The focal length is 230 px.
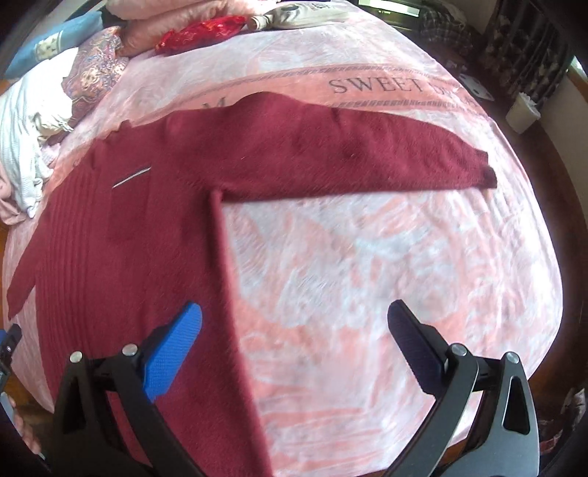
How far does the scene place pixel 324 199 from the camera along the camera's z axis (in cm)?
24.0

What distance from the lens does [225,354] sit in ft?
0.638

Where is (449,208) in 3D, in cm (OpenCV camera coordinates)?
(19.2, -4.1, 23.3)

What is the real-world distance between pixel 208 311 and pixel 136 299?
0.332ft

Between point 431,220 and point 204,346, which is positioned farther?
point 431,220

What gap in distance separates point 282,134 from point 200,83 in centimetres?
25.0

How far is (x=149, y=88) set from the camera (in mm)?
361

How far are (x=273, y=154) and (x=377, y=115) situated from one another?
0.165 metres

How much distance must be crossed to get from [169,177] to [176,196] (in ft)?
0.113

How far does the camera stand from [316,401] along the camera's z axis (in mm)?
179

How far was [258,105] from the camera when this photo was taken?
248 mm

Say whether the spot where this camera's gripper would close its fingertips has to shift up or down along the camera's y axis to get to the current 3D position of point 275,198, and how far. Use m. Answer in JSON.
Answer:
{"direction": "up", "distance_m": 0.083}

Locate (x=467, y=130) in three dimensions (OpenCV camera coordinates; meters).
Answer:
(0.299, -0.193, 0.273)

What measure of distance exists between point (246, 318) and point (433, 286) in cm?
19.6

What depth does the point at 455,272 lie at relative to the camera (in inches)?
8.26

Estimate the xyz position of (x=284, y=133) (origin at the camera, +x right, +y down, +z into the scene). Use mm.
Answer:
(-13, -135, 259)

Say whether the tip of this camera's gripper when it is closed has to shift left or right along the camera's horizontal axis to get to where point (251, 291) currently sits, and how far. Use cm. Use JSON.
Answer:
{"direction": "left", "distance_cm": 4.4}

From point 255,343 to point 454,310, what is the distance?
0.215 meters

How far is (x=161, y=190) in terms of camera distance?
0.247 m

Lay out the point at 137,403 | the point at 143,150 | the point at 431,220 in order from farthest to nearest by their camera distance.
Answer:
1. the point at 143,150
2. the point at 431,220
3. the point at 137,403

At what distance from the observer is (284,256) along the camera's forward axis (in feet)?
0.732

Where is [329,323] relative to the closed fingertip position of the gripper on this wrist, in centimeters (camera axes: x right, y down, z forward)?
(3.1, 4.0, 7.4)

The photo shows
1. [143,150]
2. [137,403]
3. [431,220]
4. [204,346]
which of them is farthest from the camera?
[143,150]

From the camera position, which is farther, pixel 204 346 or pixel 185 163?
pixel 185 163

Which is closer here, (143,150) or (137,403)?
(137,403)

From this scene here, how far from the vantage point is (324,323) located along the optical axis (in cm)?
20.3

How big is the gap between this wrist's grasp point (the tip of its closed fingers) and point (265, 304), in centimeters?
8.9
